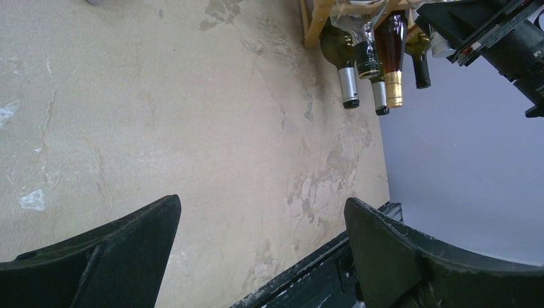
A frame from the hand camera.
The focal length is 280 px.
whats closer to the camera pixel <467, 138> or pixel <107, 101>
Answer:
Pixel <107, 101>.
Give me the direct distance from pixel <467, 138> to pixel <63, 131>.
Answer:
816 mm.
From the camera, how far is pixel <62, 97>?
Answer:
244 mm.
How far is pixel <379, 141> from me, looking through this camera?
Answer:
779 mm.
Checking: how far is pixel <379, 141> from pixel <460, 230>?
Answer:
319 mm.
Distance of pixel <231, 239> from the lens?
Answer:
368 mm.
What's the z-distance of pixel <63, 131> from the camera?
Answer:
242 mm.
